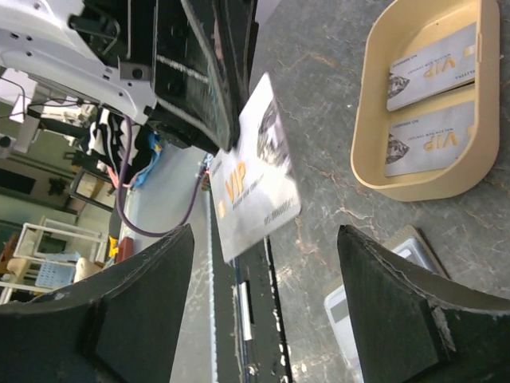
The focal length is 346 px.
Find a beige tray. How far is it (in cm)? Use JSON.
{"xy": [378, 171], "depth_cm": 30.6}
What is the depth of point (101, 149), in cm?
94.2
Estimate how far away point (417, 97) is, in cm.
29.5
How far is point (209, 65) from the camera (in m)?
0.160
